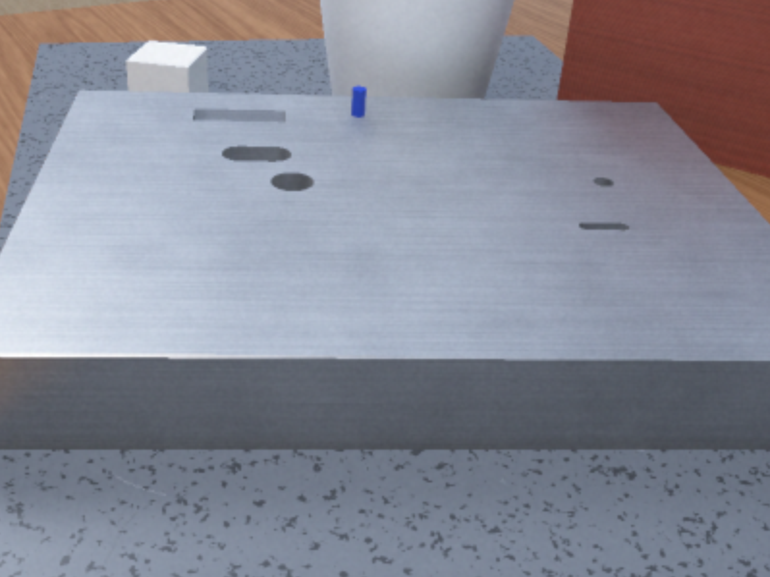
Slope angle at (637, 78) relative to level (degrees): 90°
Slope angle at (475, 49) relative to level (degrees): 81°
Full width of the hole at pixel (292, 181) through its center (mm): 13 mm
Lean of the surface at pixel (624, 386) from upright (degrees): 0°
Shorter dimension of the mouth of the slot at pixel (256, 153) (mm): 12 mm
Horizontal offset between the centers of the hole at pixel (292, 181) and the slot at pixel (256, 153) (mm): 23 mm
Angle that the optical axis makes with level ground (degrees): 31°
